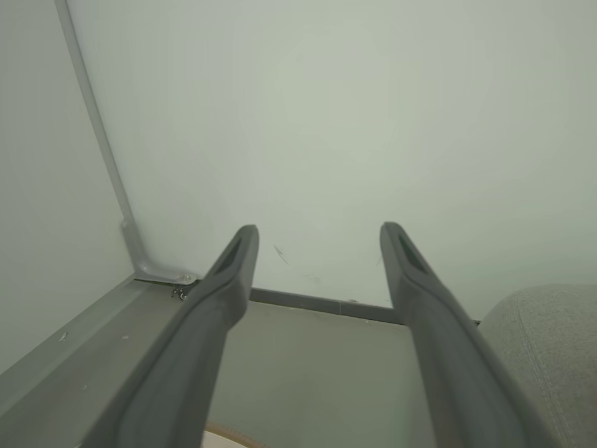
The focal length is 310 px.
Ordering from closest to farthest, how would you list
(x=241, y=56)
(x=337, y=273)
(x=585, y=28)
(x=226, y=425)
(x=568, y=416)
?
(x=568, y=416)
(x=585, y=28)
(x=226, y=425)
(x=241, y=56)
(x=337, y=273)

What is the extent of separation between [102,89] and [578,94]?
3.364 ft

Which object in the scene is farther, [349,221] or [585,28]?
[349,221]

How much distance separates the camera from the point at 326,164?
27.43 inches

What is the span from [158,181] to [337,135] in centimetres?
52.5

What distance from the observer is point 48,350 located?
73.9cm

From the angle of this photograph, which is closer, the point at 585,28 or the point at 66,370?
the point at 585,28

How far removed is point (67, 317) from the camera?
772mm

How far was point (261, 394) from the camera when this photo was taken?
0.653 m

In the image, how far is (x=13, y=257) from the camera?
66.3 centimetres

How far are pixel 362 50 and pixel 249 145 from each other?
12.15 inches

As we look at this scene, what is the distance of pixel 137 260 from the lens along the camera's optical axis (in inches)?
38.59

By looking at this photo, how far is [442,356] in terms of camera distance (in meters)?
0.064

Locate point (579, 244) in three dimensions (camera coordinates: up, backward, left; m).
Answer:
(-0.038, -0.580, -0.551)

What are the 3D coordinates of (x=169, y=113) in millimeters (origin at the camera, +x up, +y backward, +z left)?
(270, -785, 315)

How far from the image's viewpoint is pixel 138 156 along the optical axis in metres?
0.873

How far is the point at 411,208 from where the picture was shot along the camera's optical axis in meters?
0.668

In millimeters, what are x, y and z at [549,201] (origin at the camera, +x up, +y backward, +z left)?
(42, -571, -474)

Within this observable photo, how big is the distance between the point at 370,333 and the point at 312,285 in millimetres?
199

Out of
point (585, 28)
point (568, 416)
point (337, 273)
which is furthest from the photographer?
point (337, 273)

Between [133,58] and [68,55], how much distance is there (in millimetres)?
183

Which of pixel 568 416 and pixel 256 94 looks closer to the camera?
pixel 568 416

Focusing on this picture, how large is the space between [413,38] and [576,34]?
0.244 m
